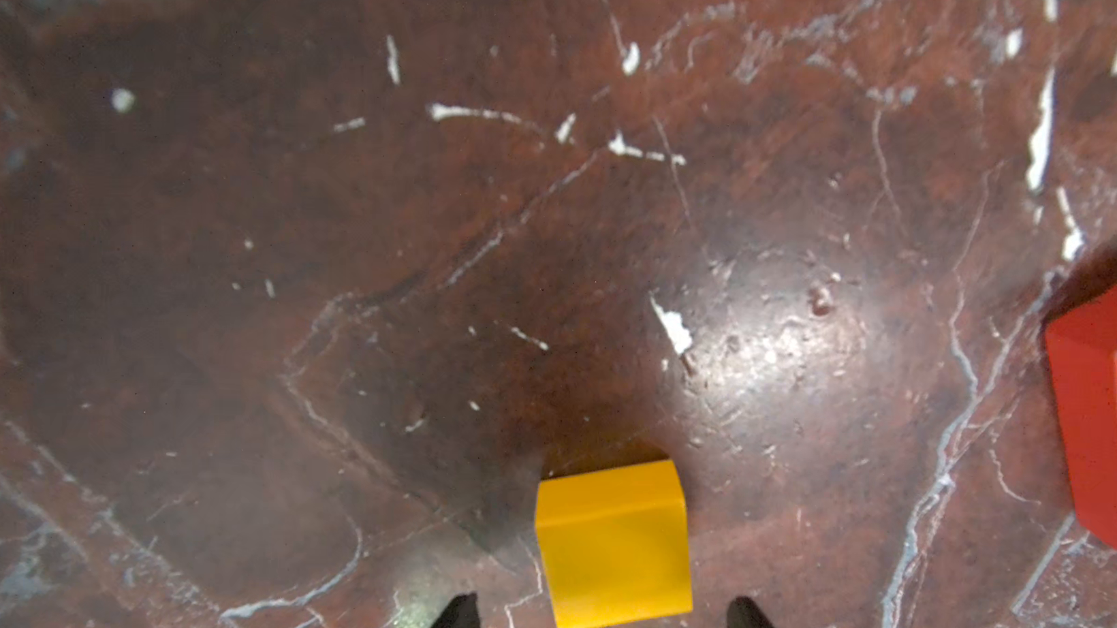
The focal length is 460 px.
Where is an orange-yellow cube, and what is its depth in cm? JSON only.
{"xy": [609, 517], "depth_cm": 9.2}
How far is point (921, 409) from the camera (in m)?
0.10
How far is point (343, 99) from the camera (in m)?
0.07
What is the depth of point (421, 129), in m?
0.08
